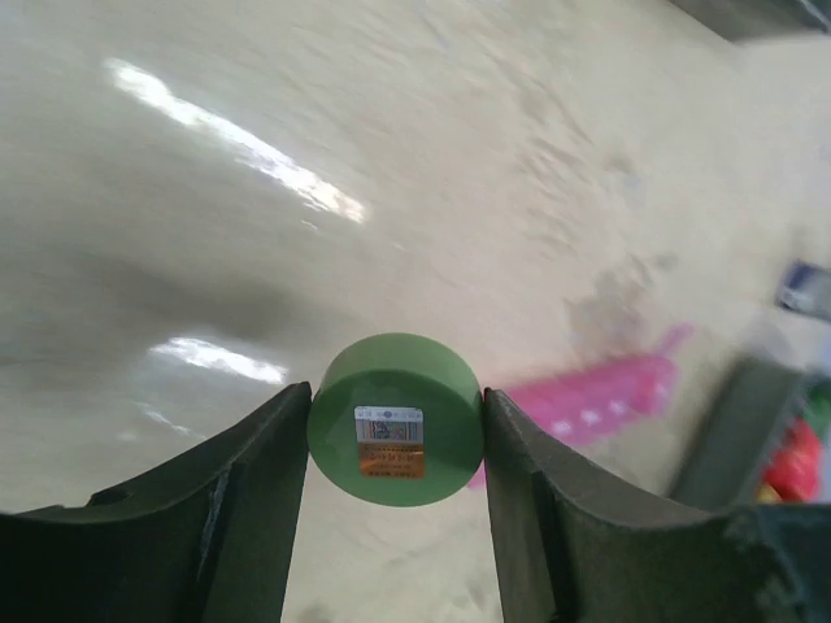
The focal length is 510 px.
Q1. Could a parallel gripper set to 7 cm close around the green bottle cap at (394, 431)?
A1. Yes

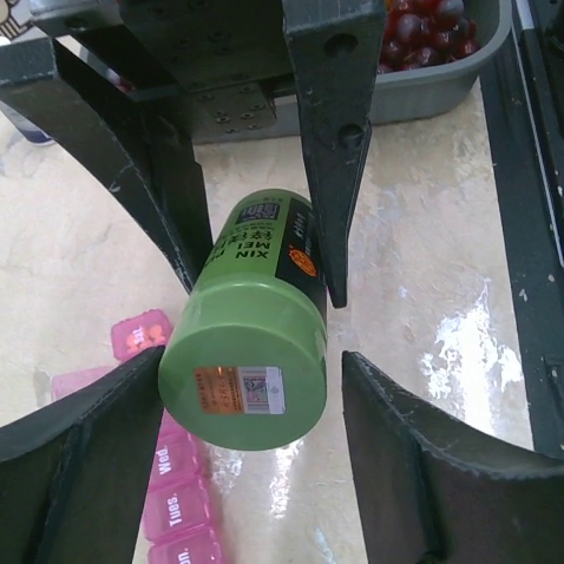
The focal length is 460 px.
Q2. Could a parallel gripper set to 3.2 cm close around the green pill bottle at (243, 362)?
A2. No

